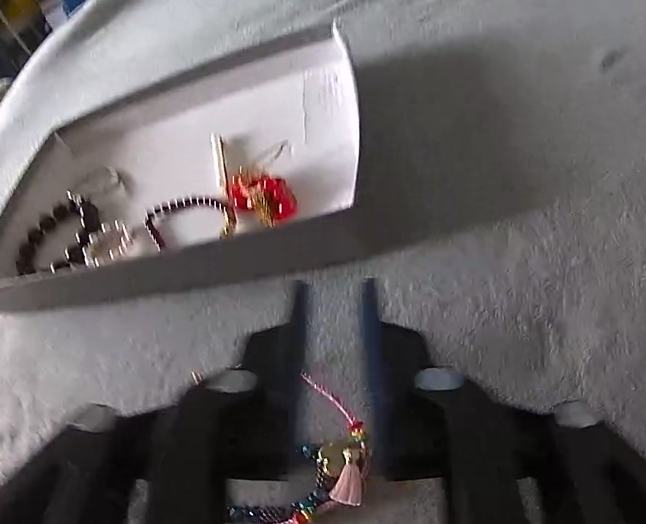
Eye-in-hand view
Input: Give the depth of point [199, 457] relative to the camera.
A) 11.2cm
B) 6.3cm
Output: B
Input: I want to know how far point [179, 59] is from the camera.
A) 65.0cm
B) 21.8cm
C) 45.2cm
D) 31.4cm
Output: C
Input: Range to point [91, 116]?
A) 35.7cm
B) 14.6cm
C) 22.8cm
Output: A
Input: What's the length of the vector from point [179, 59] to point [8, 465]?
A) 163.8cm
B) 43.4cm
C) 84.4cm
D) 318.1cm
Output: B
